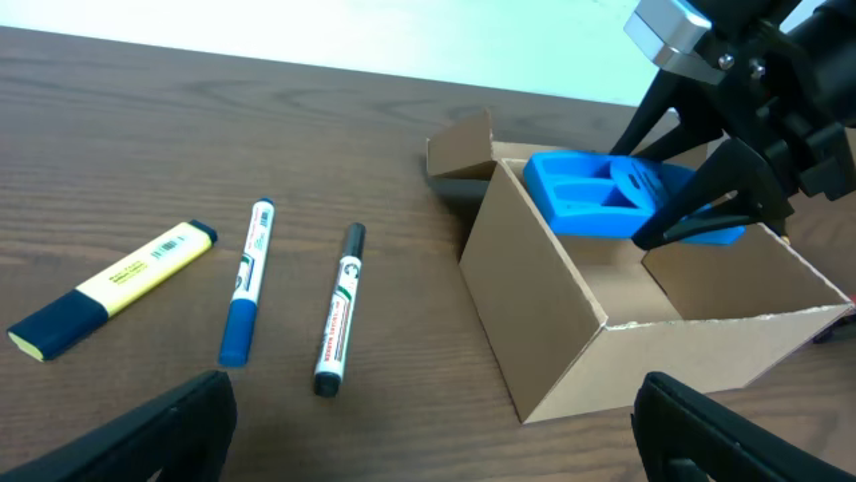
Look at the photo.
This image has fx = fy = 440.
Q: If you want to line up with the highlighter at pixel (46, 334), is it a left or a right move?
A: Left.
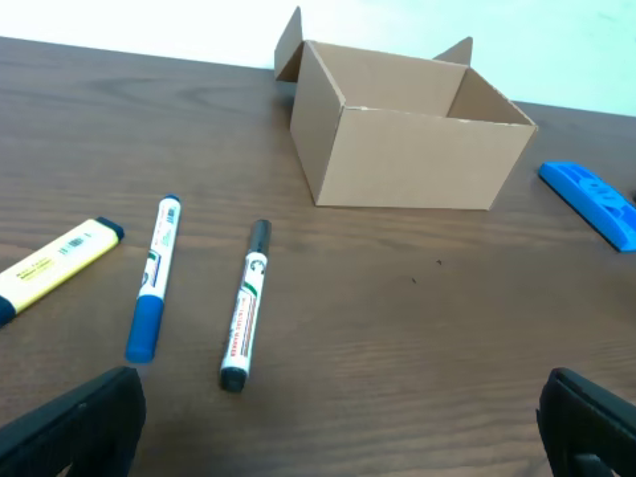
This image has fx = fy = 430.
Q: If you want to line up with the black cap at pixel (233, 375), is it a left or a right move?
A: Left.
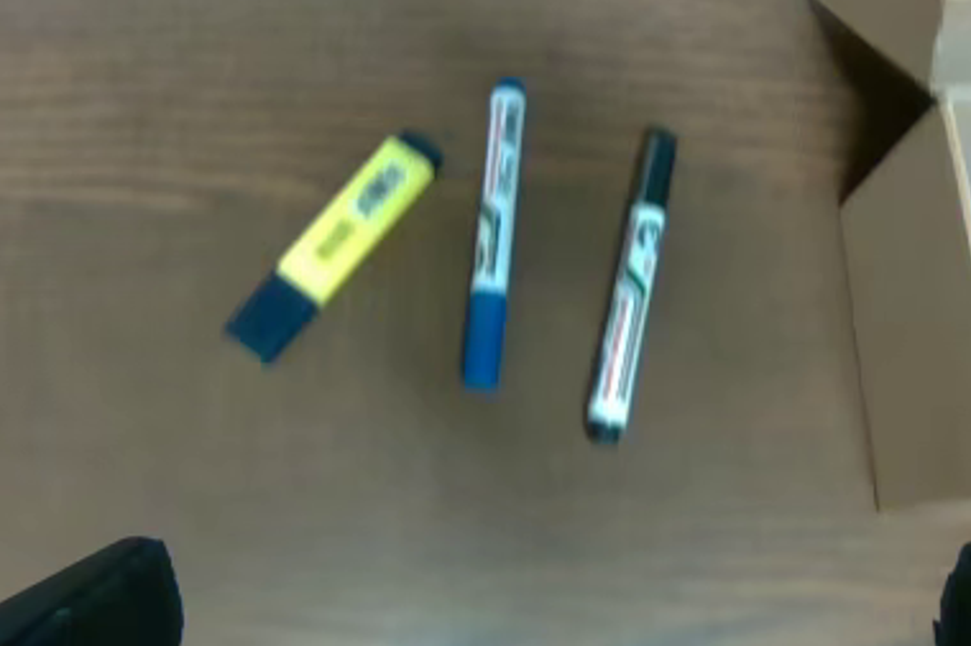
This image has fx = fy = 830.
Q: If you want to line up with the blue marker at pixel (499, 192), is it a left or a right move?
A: Left.
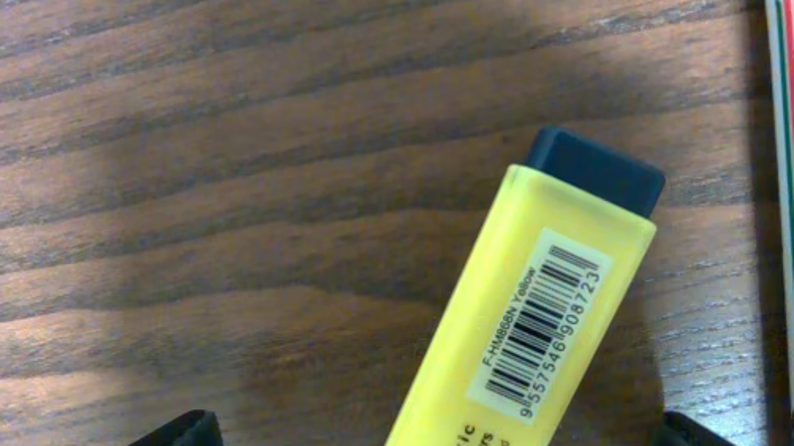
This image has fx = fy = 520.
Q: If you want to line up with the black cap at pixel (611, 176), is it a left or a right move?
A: Right.
